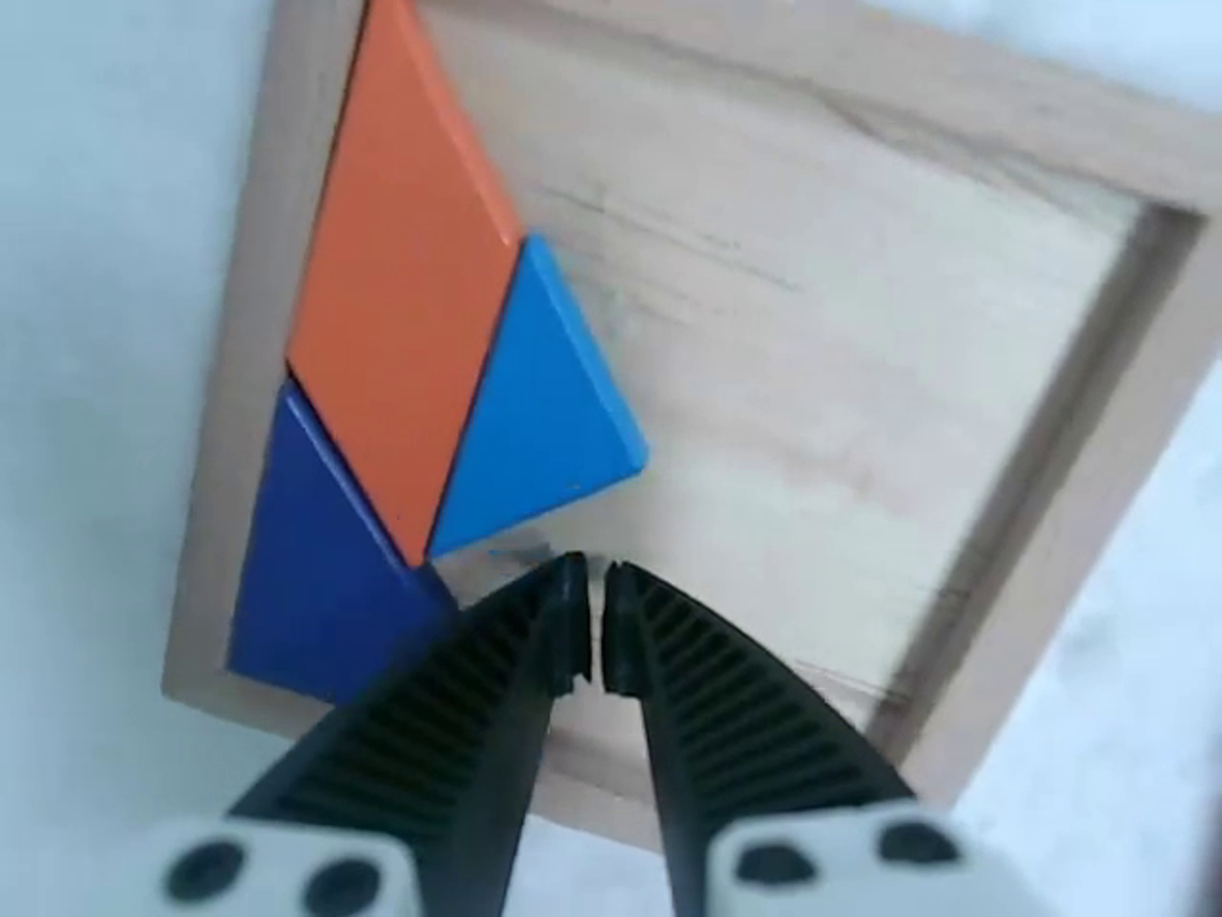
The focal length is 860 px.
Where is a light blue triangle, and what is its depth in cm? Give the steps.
Location: (537, 411)
Endpoints: (478, 393), (645, 446)
Size in pixels = √((645 - 478)² + (446 - 393)²) = 175 px
Actual size ≈ 2.4 cm
Distance from the camera = focal length · actual size / size in pixels = 860 · 2.4 / 175 = 11.8 cm
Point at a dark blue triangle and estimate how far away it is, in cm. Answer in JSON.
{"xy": [325, 575], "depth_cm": 12.7}
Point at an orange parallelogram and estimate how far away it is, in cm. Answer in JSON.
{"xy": [401, 289], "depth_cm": 11.2}
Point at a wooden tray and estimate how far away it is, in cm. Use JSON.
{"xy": [1125, 497], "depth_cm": 11.5}
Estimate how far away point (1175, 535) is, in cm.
12.1
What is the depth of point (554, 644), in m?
0.11
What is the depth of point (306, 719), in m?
0.14
